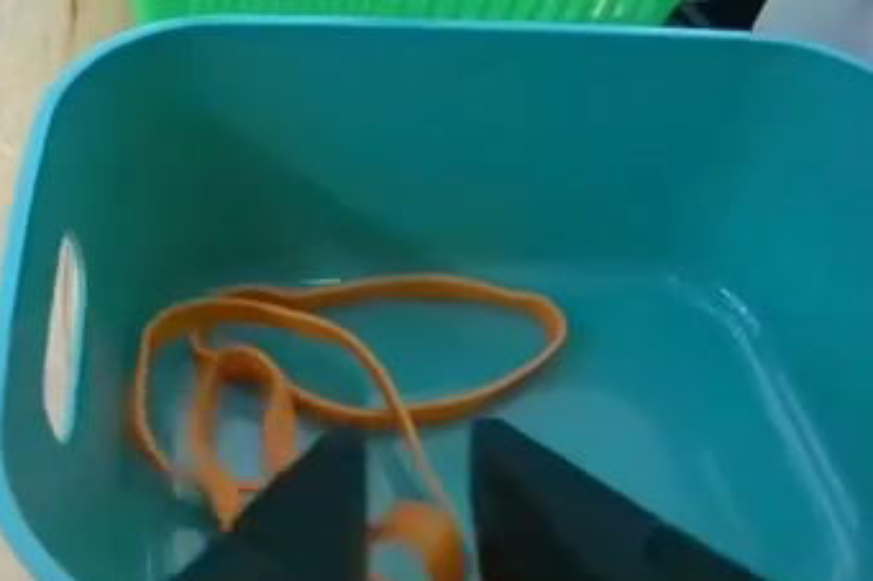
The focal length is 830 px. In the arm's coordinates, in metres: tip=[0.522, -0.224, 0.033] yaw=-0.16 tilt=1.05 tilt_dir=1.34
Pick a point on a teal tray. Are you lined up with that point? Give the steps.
Teal tray: pixel (725, 170)
Where the gripper would land if it went straight down: (382, 557)
Gap right in the picture ≈ 0.065 m
Gap up in the picture ≈ 0.069 m
Picture right, in the arm's axes = (cos(yaw), sin(yaw)) = (cos(-0.16), sin(-0.16)) = (0.987, -0.159)
Picture up, in the arm's axes = (-sin(yaw), cos(yaw)) = (0.159, 0.987)
Move = gap right × picture right + gap up × picture up = 0.065 × (0.987, -0.159) + 0.069 × (0.159, 0.987) = (0.075, 0.058) m
Goal = tip + move = (0.522, -0.224) + (0.075, 0.058) = (0.597, -0.166) m
Length of the move = √(0.075² + 0.058²) = 0.095 m
Lined up (within 0.02 m)? 0.095 ≥ 0.02, so no
